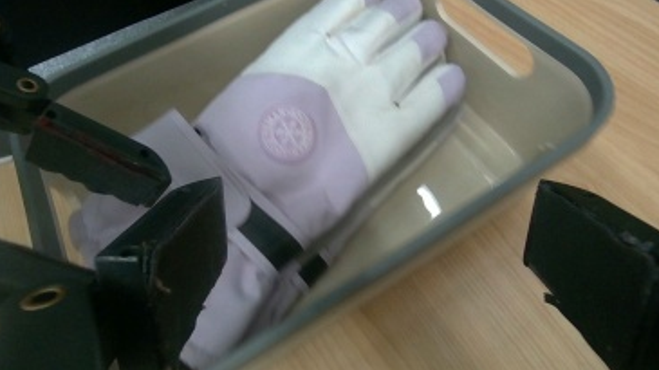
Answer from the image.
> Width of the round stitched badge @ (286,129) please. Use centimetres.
2.9 cm or so.
